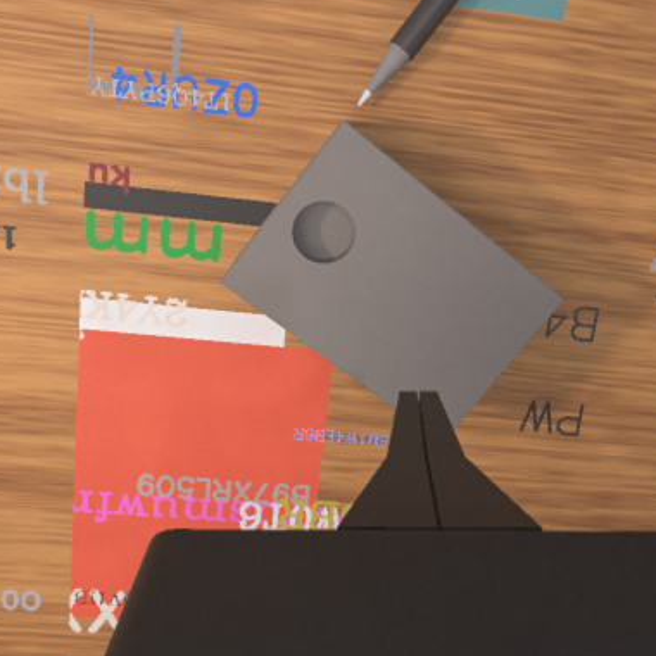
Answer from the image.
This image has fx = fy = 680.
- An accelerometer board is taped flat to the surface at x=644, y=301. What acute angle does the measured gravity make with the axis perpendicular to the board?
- 0°
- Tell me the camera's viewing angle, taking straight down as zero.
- 17°
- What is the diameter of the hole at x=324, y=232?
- 23mm
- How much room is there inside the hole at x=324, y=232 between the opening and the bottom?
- 9mm
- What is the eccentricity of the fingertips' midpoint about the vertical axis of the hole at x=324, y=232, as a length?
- 39mm
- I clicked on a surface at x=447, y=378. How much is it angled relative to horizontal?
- 0°
